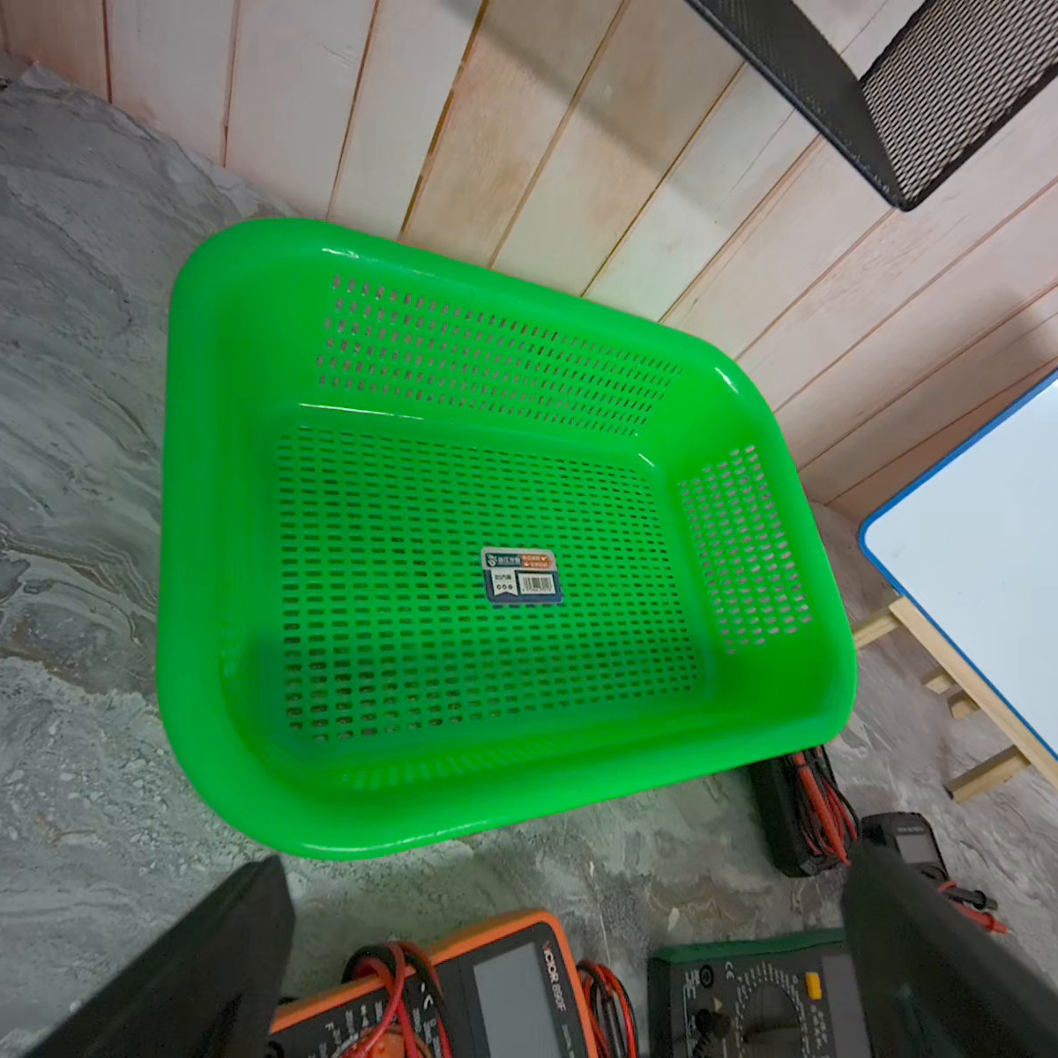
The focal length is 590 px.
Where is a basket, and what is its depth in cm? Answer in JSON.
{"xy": [487, 816], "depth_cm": 22.0}
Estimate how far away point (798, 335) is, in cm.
47.3
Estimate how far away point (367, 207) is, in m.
0.412
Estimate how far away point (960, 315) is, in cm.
45.1
